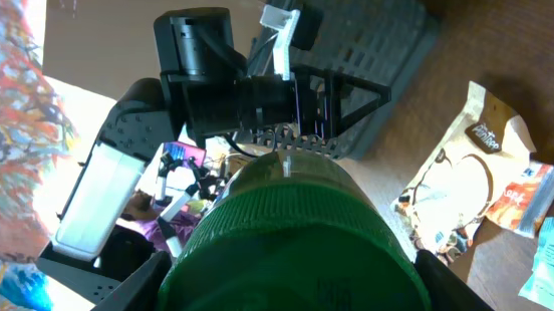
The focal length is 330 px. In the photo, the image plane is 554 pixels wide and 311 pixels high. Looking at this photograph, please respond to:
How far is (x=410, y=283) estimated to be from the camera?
0.242 feet

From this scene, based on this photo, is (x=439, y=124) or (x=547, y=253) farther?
(x=439, y=124)

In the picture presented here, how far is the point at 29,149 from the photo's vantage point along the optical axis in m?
3.13

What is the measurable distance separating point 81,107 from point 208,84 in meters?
3.29

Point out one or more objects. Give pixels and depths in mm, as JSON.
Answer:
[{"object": "ribbed green lid", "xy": [290, 243], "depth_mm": 74}]

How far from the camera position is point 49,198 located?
129.76 inches

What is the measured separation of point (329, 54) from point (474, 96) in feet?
0.78

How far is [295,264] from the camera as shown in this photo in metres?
0.07

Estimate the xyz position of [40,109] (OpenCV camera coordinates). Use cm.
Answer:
(-217.4, -42.1, 303.7)

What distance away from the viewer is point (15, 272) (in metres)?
3.45

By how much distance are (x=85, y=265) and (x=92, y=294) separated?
0.159ft

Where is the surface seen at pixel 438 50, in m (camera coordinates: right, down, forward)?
(0.289, -0.188, 0.569)

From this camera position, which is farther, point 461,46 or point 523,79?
point 461,46

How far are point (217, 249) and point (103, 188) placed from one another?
0.35 metres

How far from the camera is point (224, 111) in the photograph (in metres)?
0.34

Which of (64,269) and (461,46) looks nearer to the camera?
(64,269)

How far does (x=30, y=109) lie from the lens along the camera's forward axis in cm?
302.3

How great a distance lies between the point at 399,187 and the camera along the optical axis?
561mm
